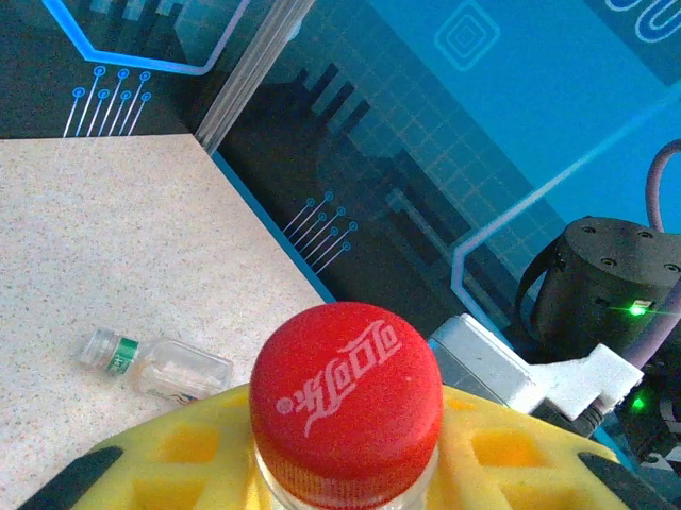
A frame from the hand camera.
[request] Looking at this photo, what's the depth of pixel (x=251, y=142)?
a. 45.8 cm
b. 83.1 cm
[reply] b.
[request] So how far away from us is pixel (x=33, y=361) in this picture?
a. 93.8 cm
b. 42.9 cm
[reply] b.
[request] Quick check: how far is pixel (x=33, y=361) from pixel (x=102, y=45)?
a. 175.7 cm
b. 41.0 cm
c. 84.9 cm
d. 363.9 cm
[reply] b.
